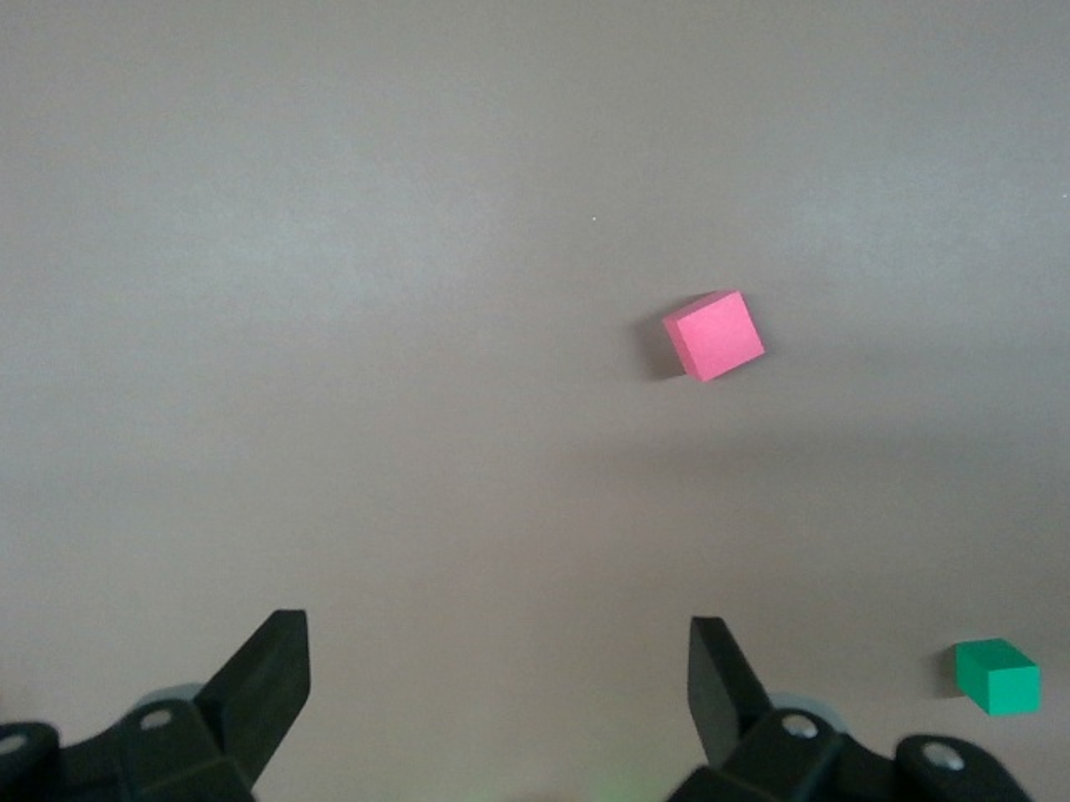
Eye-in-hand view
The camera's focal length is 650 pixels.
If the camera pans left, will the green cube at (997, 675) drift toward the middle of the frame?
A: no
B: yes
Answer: A: no
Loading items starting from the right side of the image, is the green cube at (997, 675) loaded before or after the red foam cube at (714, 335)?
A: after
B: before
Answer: B: before
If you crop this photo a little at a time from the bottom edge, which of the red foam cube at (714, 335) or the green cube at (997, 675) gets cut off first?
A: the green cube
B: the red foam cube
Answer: A: the green cube
